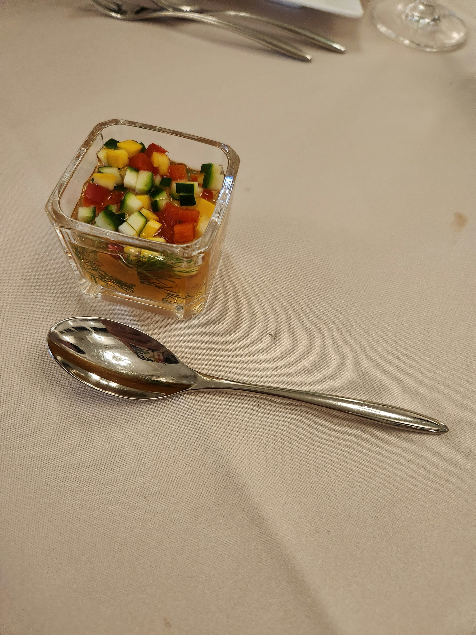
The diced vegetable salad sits 179 mm from the camera.
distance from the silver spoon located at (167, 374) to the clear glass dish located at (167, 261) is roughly 37 mm
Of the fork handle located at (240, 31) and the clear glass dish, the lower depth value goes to the clear glass dish.
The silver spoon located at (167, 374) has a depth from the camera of 169 mm.
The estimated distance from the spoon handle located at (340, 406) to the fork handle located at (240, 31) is 209 mm.
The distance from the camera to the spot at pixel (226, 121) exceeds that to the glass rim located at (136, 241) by 84 mm.
